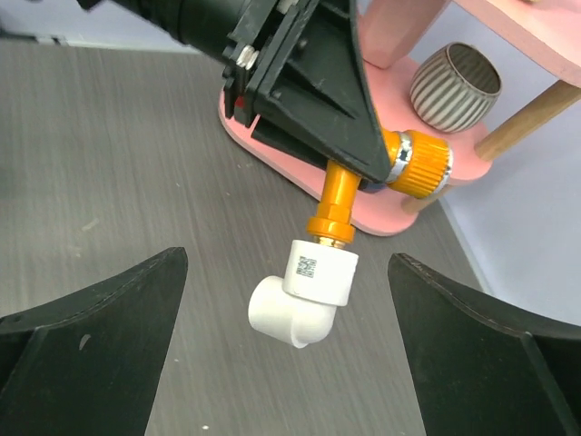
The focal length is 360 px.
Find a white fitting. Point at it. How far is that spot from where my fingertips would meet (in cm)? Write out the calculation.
Where the fingertips would meet: at (285, 260), depth ≈ 14.9 cm
White fitting: at (293, 308), depth ≈ 17.5 cm
Forward = object depth - fingertip depth = 17.5 - 14.9 = 2.6 cm
Right of the fingertips ≈ 0.4 cm
Down from the fingertips ≈ 2.7 cm
Straight-line distance = √(forward² + right² + down²) = √(2.6² + 0.4² + 2.7²) = 3.8 cm
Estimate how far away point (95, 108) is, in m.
0.519
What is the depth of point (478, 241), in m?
0.671
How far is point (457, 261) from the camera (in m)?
0.637
